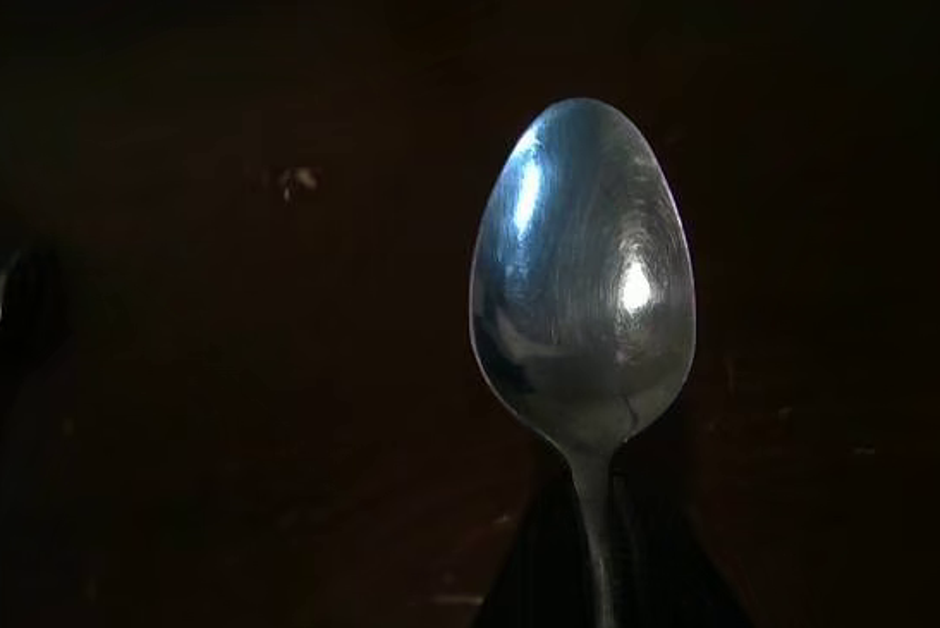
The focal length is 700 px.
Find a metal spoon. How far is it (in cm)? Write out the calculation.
Position in the image: (583, 317)
Endpoints: (499, 397), (680, 388)
Apparent span = √((680 - 499)² + (397 - 388)²) = 181 px
Real span ≈ 3.1 cm
Distance = focal length · real span / apparent span = 700 · 3.1 / 181 = 12.0 cm
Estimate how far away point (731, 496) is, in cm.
16.0
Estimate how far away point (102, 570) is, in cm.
16.9
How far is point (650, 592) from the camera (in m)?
0.077
